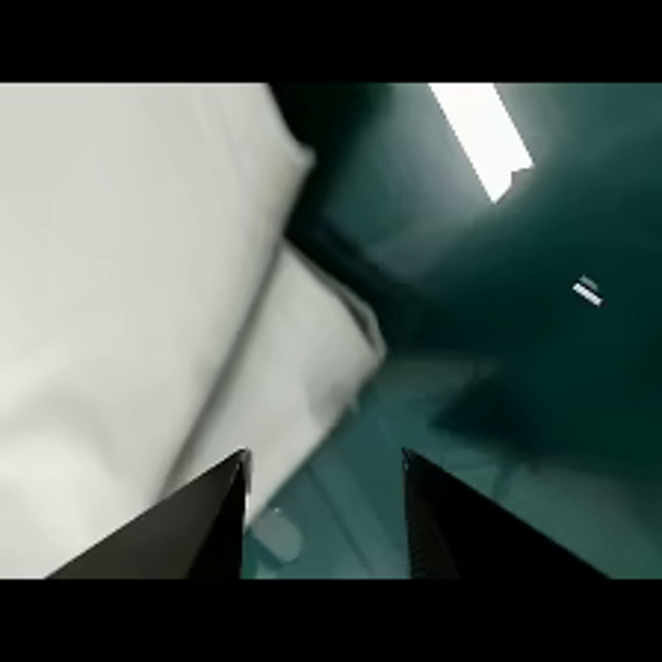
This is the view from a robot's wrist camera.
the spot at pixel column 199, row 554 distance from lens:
0.11 metres
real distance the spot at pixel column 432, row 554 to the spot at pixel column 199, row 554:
0.06 metres
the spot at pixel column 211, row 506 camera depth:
0.13 metres
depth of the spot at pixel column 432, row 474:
0.15 metres
